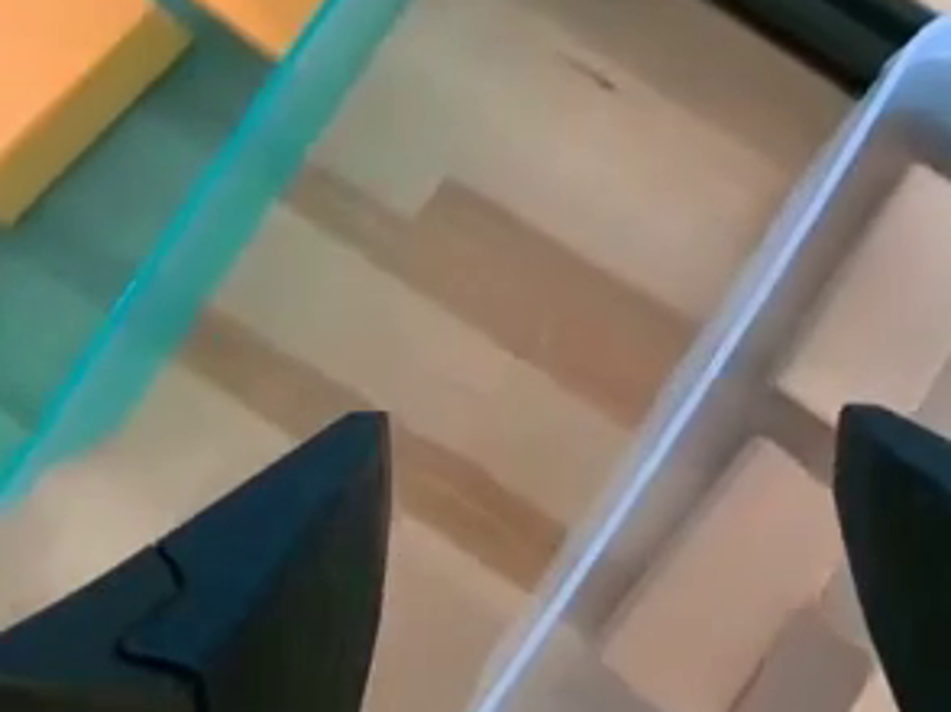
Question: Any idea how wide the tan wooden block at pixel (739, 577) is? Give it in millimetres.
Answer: About 31 millimetres.

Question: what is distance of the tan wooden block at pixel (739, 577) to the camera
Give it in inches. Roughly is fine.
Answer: About 9 inches.

